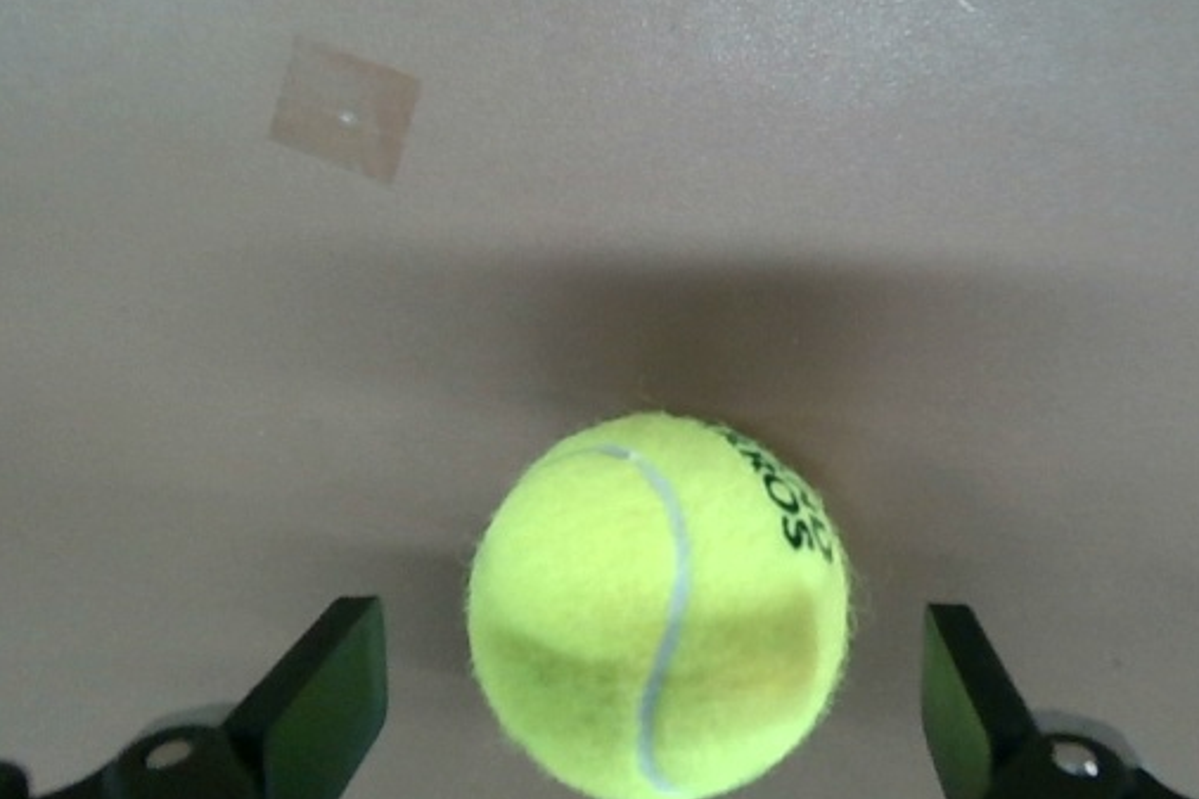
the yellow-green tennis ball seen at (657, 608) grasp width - 66 mm
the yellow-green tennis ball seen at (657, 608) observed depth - 148 mm
